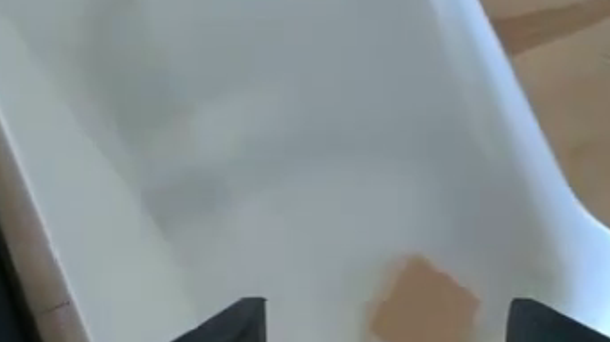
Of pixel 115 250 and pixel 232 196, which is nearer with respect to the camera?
pixel 115 250

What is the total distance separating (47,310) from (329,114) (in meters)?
0.13

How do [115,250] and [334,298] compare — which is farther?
[334,298]

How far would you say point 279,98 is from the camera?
23.3 centimetres

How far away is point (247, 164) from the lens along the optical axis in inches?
9.03

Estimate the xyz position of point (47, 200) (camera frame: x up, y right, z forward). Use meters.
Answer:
(-0.008, -0.069, 0.160)

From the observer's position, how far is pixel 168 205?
0.23 m

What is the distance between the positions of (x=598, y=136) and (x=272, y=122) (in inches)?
5.13

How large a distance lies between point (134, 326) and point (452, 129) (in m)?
0.14

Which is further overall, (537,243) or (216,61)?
(216,61)

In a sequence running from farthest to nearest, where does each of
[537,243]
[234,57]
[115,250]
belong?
[234,57] → [537,243] → [115,250]

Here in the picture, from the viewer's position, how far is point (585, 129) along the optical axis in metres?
0.23

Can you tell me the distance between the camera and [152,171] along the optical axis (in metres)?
0.23

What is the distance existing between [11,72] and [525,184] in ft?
0.55

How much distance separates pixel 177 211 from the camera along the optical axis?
227 mm

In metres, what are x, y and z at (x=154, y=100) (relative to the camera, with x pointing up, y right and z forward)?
(0.027, -0.059, 0.235)

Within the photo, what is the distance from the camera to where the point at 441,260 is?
219mm

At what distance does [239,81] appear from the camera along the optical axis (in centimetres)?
23.5

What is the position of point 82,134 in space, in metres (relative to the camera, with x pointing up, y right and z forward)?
(0.012, -0.077, 0.209)

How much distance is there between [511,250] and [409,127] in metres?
0.06

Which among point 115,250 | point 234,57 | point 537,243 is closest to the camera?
point 115,250

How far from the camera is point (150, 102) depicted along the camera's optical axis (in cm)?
23.5

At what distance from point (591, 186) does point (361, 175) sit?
92 mm
